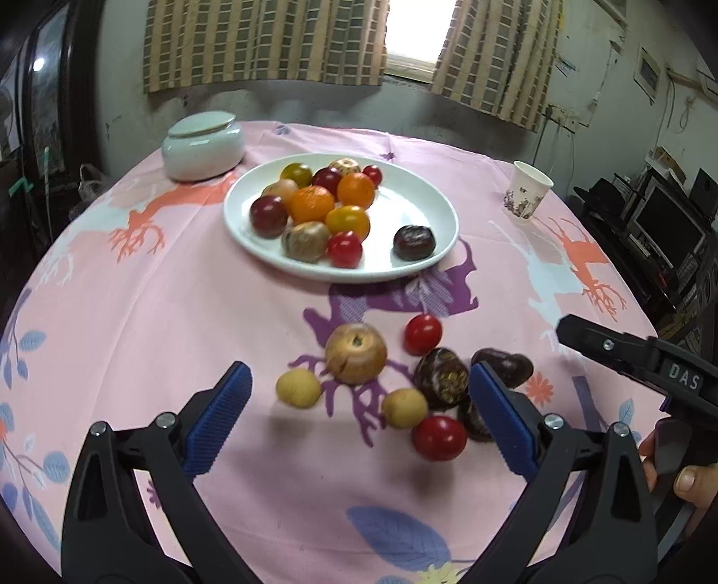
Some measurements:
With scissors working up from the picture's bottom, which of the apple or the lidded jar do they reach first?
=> the apple
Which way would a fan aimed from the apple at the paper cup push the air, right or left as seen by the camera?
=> right
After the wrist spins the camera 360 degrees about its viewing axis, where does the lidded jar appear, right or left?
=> left
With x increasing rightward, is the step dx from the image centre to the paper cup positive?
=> yes
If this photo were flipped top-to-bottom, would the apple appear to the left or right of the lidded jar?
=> right
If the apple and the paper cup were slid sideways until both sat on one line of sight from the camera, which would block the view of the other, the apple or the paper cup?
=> the apple
